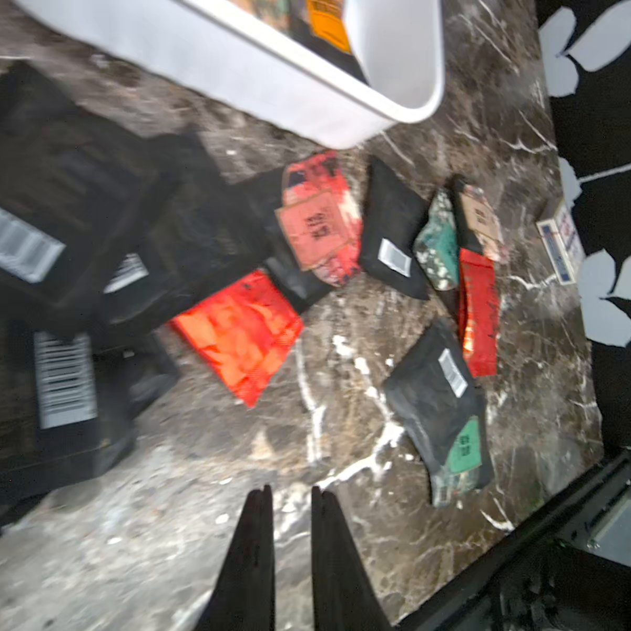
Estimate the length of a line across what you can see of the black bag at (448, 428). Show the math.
Physical size ≈ 12.6 cm
Opposite edges: (412, 346), (475, 488)
Size in the image = sqrt((475 - 412)^2 + (488 - 346)^2) = 155 px
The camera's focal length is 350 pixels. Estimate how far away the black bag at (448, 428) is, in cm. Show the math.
Depth = focal length * physical size / size in the image = 350 * 12.6 / 155 = 28.5 cm
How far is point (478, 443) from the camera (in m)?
0.300
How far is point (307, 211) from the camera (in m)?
0.221
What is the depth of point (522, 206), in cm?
42.4
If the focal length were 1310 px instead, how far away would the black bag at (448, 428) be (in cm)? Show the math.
Depth = focal length * physical size / size in the image = 1310 * 12.6 / 155 = 106.5 cm
